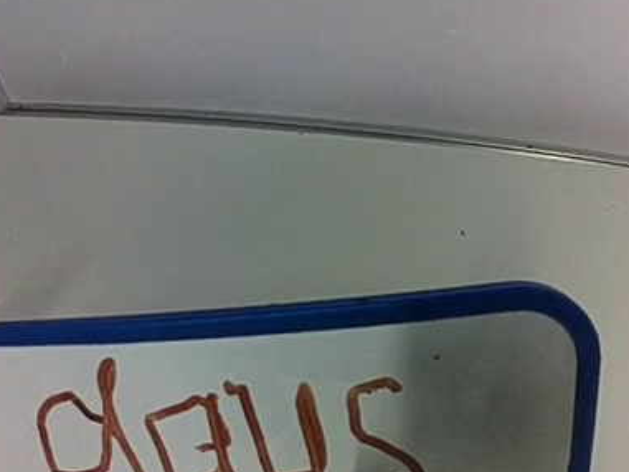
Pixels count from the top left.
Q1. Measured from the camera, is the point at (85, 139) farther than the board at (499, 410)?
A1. Yep.

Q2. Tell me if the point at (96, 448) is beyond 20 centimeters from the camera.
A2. Nope.

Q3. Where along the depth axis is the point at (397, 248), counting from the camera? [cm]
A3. 40.4 centimeters.

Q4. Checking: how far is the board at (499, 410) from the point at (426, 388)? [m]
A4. 0.019 meters.

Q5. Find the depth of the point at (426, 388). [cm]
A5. 12.6 centimeters.

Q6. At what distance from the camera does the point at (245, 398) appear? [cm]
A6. 13.2 centimeters.

